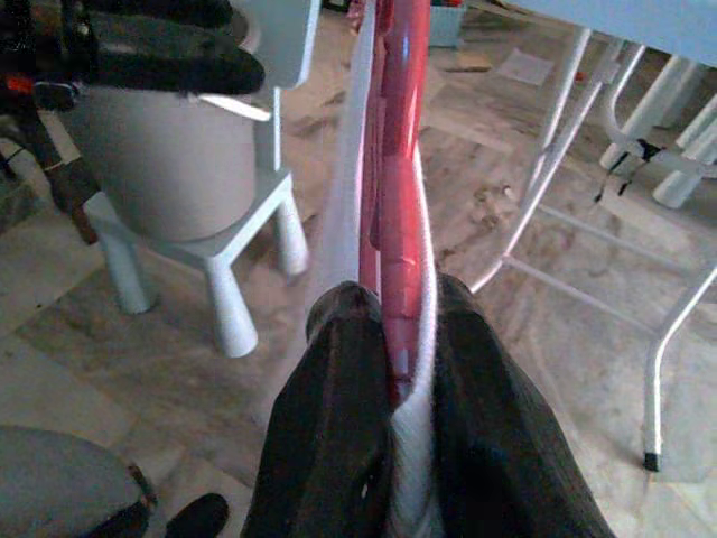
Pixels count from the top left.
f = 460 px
Between pixel (415, 288) and pixel (532, 196), which is nearer the lens? Reply in plain English. -> In the depth comparison of pixel (532, 196) and pixel (415, 288), the closer one is pixel (415, 288).
So how far away from us is pixel (610, 318) in this picture? Reply in plain English. -> The estimated depth of pixel (610, 318) from the camera is 40.0 inches.
How far from the camera would you say pixel (56, 287) is? Reply in plain English. -> From the viewpoint of this photo, pixel (56, 287) is 40.0 inches away.
Find the distance between pixel (249, 289) and the camera. Reply in plain English. -> The depth of pixel (249, 289) is 40.2 inches.
Please report the distance between the lens and pixel (217, 510). Reply in plain English. -> The photo places pixel (217, 510) at a depth of 28.5 inches.
